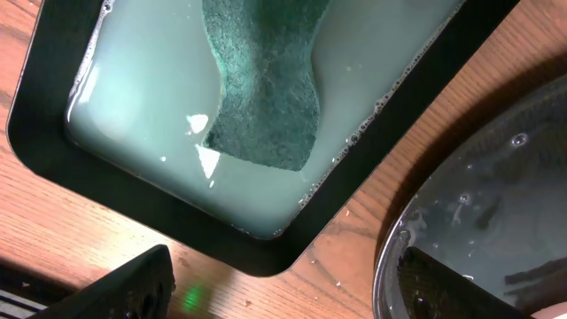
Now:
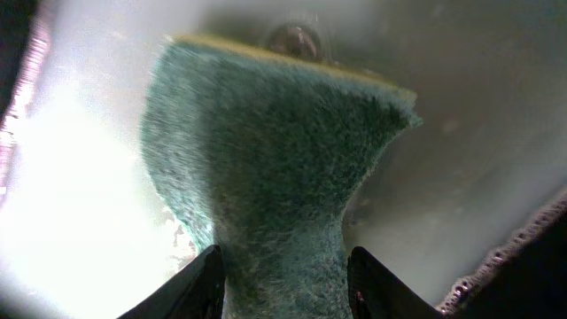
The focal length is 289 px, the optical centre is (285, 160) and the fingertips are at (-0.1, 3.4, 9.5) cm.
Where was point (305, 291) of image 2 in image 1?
[291, 92]
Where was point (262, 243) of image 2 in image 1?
[271, 50]
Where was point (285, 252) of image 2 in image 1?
[281, 61]
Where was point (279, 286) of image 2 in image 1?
[278, 83]
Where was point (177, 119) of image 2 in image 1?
out of view
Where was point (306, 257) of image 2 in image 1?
[291, 70]
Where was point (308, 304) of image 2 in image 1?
[293, 101]
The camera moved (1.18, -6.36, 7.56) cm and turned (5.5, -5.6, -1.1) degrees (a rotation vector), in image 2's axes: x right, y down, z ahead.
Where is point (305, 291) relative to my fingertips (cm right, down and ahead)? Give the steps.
Match in image 1: (291, 92)
Lens distortion: small
With the camera's turn undone = (291, 92) rotated by (-5.5, 5.6, 1.1) degrees = (320, 121)
Shift in y = 121 - 291 = -170 px
Pixels from centre = 121 - 160 = -39 px
Depth = (focal length * move down - pixels from centre * move ahead) / shift = (289 * (-6.36) - (-39) * 7.56) / (-170) = (-1838.04 - (-294.84)) / (-170) = -1543.2 / (-170) = 9.1 cm
Right of the camera = (x - centre x) * depth / focal length = (305 - 285) * 9.1 / 289 = 0.6 cm
Down from the camera = (y - centre y) * depth / focal length = (291 - 160) * 9.1 / 289 = 4.1 cm
Offset = (right, down, depth) - fingertips = (0.6, 4.1, 9.1) - (-0.1, 3.4, 9.5) = (0.7, 0.7, -0.4) cm
Would closing now pinch that exact spot? yes
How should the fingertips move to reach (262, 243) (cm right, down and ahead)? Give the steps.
Match in image 1: (271, 50)
Lens distortion: small
With the camera's turn undone = (271, 50) rotated by (-5.5, 5.6, 1.1) degrees = (301, 81)
Shift in y = 81 - 243 = -162 px
Pixels from centre = 81 - 160 = -79 px
Depth = (focal length * move down - pixels from centre * move ahead) / shift = (289 * (-6.36) - (-79) * 7.56) / (-162) = (-1838.04 - (-597.24)) / (-162) = -1240.8 / (-162) = 7.7 cm
Right of the camera = (x - centre x) * depth / focal length = (262 - 285) * 7.7 / 289 = -0.6 cm
Down from the camera = (y - centre y) * depth / focal length = (243 - 160) * 7.7 / 289 = 2.2 cm
Offset = (right, down, depth) - fingertips = (-0.6, 2.2, 7.7) - (-0.1, 3.4, 9.5) = (-0.5, -1.2, -1.8) cm
Would closing now pinch that exact spot? no
